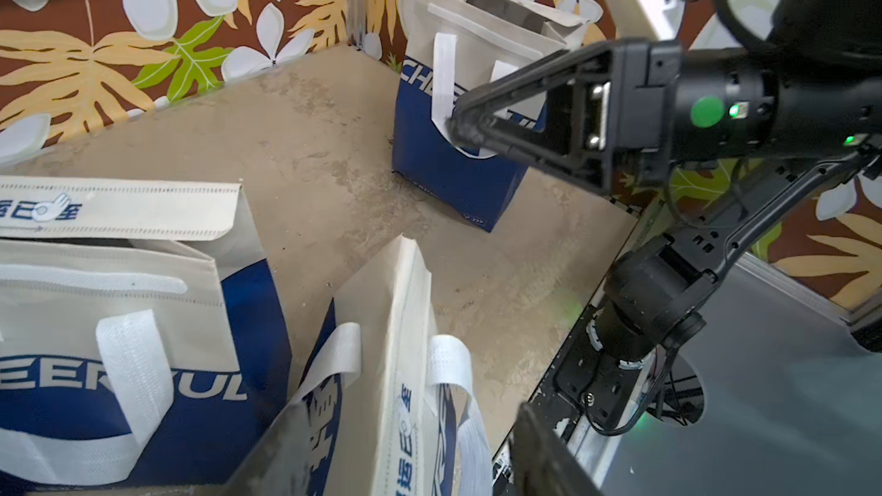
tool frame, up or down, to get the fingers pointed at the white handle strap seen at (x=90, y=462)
It's down.

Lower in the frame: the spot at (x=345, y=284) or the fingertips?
The fingertips are lower in the frame.

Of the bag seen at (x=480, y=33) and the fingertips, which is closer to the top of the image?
The bag seen at (x=480, y=33) is closer to the top edge than the fingertips.

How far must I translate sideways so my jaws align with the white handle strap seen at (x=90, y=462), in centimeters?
20.3 cm to the left or so.

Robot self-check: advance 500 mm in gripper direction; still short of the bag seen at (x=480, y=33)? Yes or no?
no

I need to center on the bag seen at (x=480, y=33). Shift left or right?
Easy: right.

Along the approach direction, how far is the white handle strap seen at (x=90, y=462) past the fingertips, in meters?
Roughly 0.094 m ahead of the tips.

